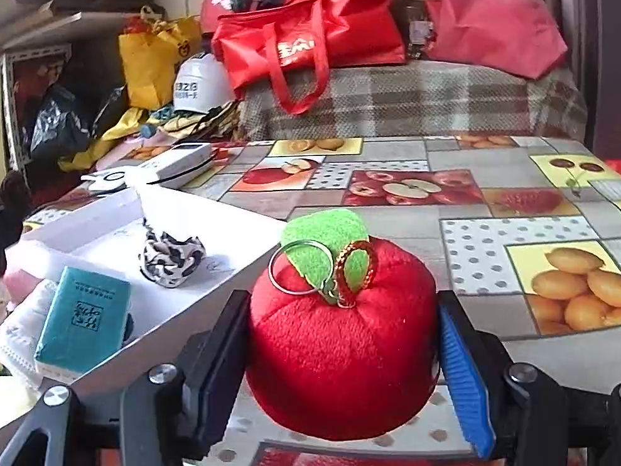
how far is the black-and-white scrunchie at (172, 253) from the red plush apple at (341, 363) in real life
about 23.6 cm
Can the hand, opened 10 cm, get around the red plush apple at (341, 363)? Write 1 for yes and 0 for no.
1
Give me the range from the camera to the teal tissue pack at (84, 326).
about 18.1 cm
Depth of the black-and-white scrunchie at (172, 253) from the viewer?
about 28.7 cm
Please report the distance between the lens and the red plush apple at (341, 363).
about 9.5 cm
